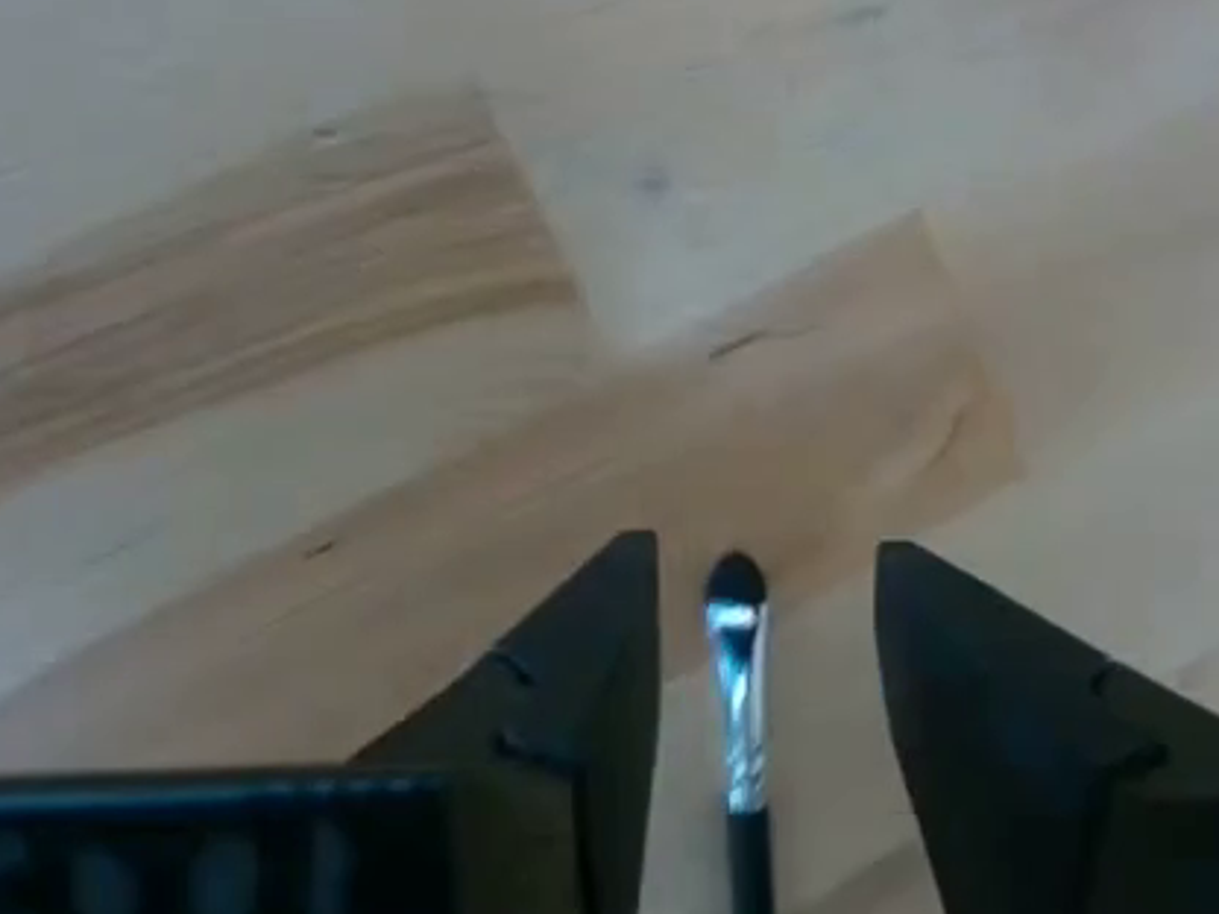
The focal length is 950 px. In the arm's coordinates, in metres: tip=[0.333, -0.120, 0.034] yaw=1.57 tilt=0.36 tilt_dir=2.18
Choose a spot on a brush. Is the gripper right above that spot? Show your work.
Brush: at (734, 584)
Where the gripper would land: (705, 518)
Offset right in the image ≈ 0.002 m
Offset up in the image ≈ -0.009 m
Image right, in the arm's axes = (cos(yaw), sin(yaw)) = (cos(1.57), sin(1.57)) = (0.001, 1.000)
Image up, in the arm's axes = (-sin(yaw), cos(yaw)) = (-1.000, 0.001)
Move = offset right × image right + offset up × image up = 0.002 × (0.001, 1.000) + (-0.009) × (-1.000, 0.001) = (0.009, 0.002) m
Goal = tip + move = (0.333, -0.120) + (0.009, 0.002) = (0.342, -0.118) m
Length of the move = √(0.009² + 0.002²) = 0.009 m
Lined up (within 0.02 m)? 0.009 < 0.02, so yes
